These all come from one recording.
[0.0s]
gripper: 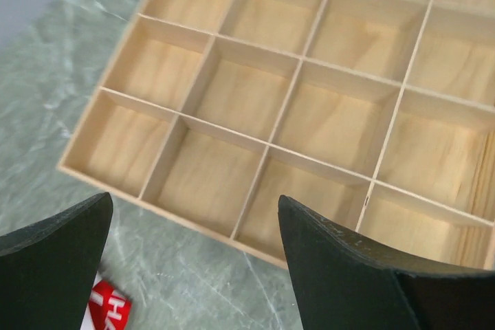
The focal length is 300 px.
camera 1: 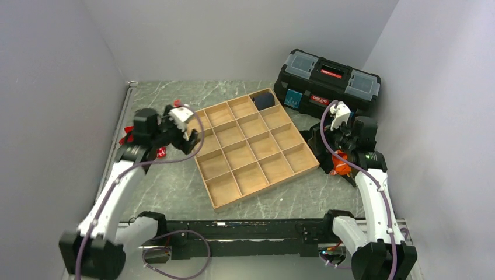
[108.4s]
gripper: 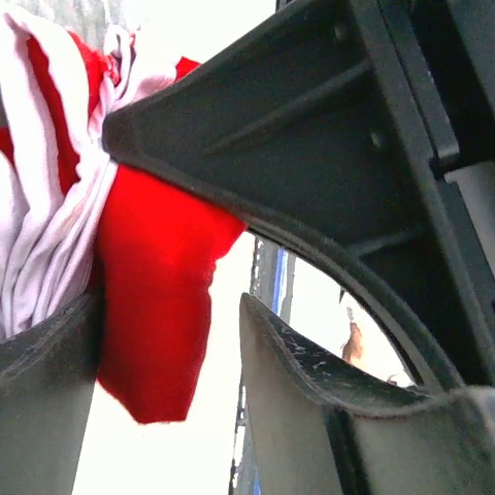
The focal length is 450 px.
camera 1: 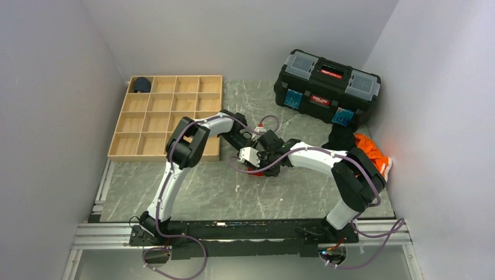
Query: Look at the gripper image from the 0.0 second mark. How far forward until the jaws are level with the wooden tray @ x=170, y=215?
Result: Around 7.8 cm to go.
